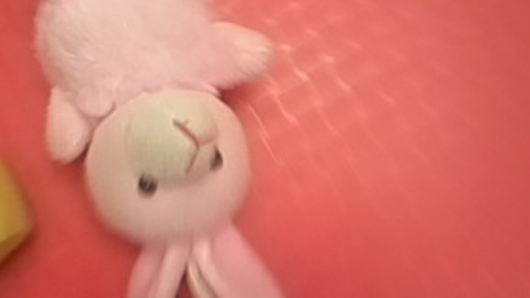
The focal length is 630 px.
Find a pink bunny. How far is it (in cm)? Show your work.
Position in the image: (134, 53)
Edge pixels: (47, 142), (232, 114)
Span in the image = √((232 − 47)² + (142 − 114)²) = 187 px
Real span ≈ 4.2 cm
Depth = focal length × real span / span in the image = 630 × 4.2 / 187 = 14.1 cm
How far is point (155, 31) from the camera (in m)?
0.134
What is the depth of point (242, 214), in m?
0.163
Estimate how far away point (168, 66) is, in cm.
13.4
